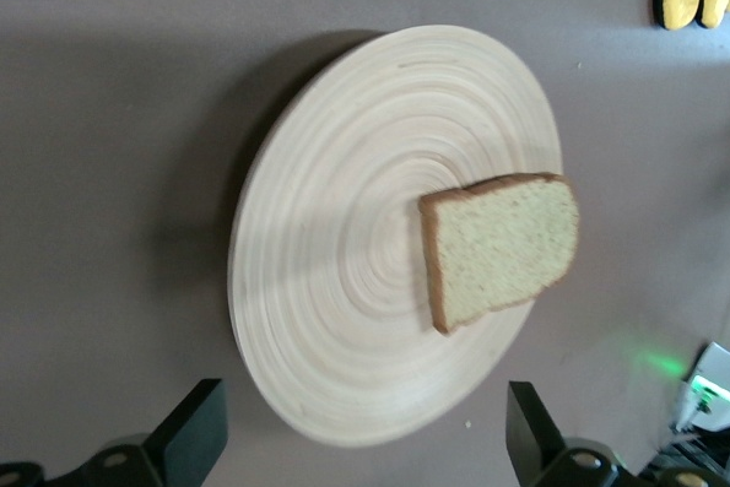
TCP centering move for the bread = right by 9.9 centimeters; up by 2.9 centimeters
jaw alignment to the plate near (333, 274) = left by 3.4 centimeters; up by 1.7 centimeters
forward distance from the fingertips along the approach axis to the plate = 16.7 centimeters
